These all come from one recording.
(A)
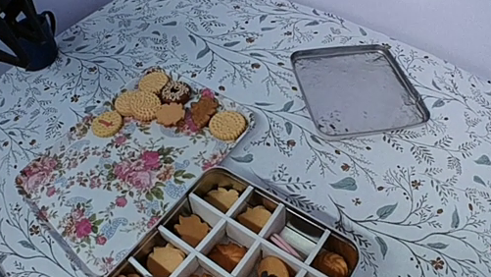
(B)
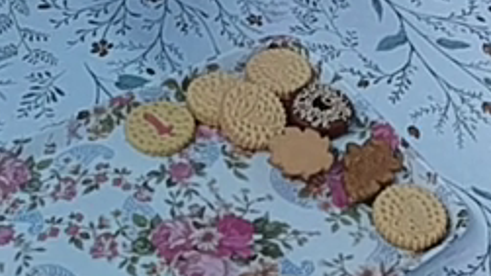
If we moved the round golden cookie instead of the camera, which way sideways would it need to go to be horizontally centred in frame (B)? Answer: Left
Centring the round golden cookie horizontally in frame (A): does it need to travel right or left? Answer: Right
